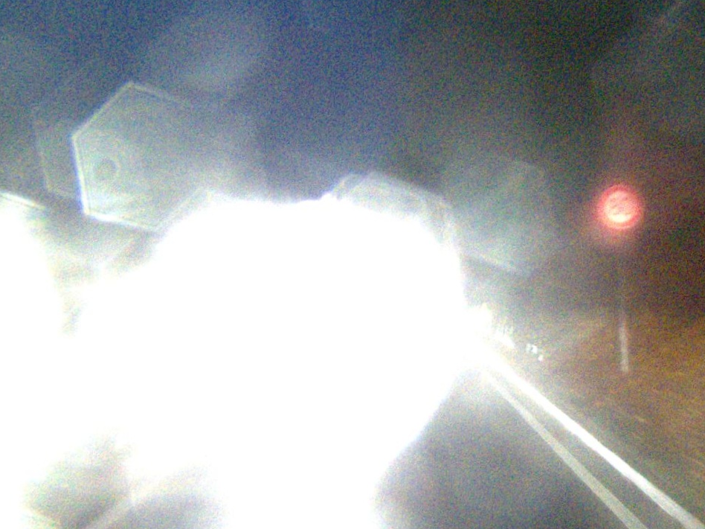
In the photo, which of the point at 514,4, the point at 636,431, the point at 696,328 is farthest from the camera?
the point at 514,4

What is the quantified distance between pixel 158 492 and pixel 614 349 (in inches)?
465

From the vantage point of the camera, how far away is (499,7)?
2387cm

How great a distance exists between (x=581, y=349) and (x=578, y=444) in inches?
391

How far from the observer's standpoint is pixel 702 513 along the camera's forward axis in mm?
7707

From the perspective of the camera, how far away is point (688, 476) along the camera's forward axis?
905cm

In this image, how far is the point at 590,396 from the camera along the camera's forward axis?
15749mm

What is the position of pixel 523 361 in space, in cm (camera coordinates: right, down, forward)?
(317, 172, 2205)

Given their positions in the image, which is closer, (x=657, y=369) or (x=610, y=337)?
(x=657, y=369)

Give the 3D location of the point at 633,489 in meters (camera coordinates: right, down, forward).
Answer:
(2.08, 1.59, 8.76)

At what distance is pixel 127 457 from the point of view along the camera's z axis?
10161 millimetres

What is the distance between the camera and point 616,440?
11176 mm

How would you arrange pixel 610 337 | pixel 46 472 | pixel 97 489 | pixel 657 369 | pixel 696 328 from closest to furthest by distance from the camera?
pixel 46 472, pixel 97 489, pixel 657 369, pixel 696 328, pixel 610 337

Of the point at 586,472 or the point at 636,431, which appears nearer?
the point at 586,472

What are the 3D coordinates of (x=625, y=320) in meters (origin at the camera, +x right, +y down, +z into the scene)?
(4.79, 0.93, 20.76)

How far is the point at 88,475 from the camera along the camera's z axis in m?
9.07

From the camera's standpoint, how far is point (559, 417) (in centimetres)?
1366

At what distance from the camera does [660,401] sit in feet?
45.7

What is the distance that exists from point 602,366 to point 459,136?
3008 cm

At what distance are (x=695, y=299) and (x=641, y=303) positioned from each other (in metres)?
1.48

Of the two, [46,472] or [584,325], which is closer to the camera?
[46,472]

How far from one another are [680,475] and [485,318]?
25680 mm

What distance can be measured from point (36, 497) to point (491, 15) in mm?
17636
